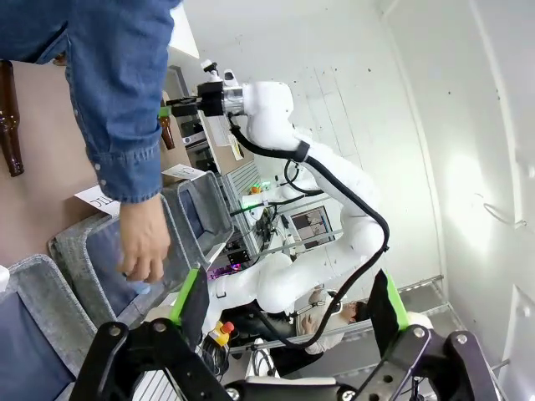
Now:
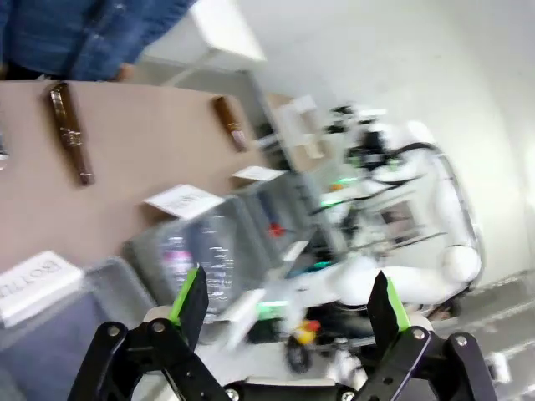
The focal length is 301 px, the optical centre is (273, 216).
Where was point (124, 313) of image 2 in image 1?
[51, 316]
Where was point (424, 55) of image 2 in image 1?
[355, 68]
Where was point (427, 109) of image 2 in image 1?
[351, 120]
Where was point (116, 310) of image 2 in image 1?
[42, 313]
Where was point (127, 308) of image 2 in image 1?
[54, 311]
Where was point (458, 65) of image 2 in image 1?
[388, 81]
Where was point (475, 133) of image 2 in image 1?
[396, 146]
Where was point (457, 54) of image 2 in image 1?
[388, 71]
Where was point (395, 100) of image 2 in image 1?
[321, 109]
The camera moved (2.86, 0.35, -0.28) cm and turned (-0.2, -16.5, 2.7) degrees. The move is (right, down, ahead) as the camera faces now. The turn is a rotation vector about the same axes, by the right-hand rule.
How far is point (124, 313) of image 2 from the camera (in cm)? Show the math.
In image 1: (51, 316)
Lens distortion: too large to triangulate
Estimated depth ≈ 41.3 cm
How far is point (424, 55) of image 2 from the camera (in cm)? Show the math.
In image 1: (355, 68)
Lens distortion: too large to triangulate
Estimated depth ≈ 202.1 cm
